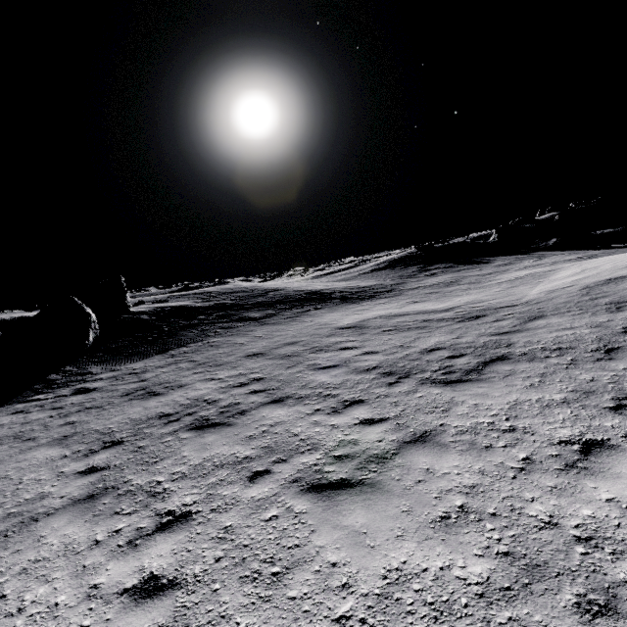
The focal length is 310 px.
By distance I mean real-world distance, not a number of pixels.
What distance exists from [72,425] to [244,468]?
7.01 meters

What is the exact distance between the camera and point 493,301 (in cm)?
1501

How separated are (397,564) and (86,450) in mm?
7630

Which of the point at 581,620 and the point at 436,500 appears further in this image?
the point at 436,500

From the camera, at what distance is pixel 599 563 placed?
9.07ft

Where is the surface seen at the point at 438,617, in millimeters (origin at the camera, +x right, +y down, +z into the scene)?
(1037, 2524, 2602)

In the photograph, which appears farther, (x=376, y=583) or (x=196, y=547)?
(x=196, y=547)

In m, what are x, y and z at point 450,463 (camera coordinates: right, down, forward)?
(1.96, 2.15, 4.49)

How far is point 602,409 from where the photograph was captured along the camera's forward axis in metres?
5.00

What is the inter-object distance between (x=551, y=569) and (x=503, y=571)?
400mm

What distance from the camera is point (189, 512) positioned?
4.58 m

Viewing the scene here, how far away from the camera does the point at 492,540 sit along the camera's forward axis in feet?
10.5

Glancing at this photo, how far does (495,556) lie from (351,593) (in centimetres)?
142

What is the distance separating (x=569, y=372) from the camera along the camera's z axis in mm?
6496

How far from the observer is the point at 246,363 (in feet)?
40.2

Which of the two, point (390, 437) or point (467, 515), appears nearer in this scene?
point (467, 515)

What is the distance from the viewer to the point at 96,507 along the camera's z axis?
5172 millimetres

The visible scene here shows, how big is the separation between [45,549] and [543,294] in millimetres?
17404

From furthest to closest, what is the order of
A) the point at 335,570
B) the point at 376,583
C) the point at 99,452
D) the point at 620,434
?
1. the point at 99,452
2. the point at 620,434
3. the point at 335,570
4. the point at 376,583

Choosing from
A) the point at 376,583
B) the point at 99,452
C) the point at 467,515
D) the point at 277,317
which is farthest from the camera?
the point at 277,317

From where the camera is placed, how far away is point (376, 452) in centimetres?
515

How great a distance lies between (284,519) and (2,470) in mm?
7534

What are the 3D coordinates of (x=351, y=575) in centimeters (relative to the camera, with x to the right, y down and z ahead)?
(38, 261, 312)
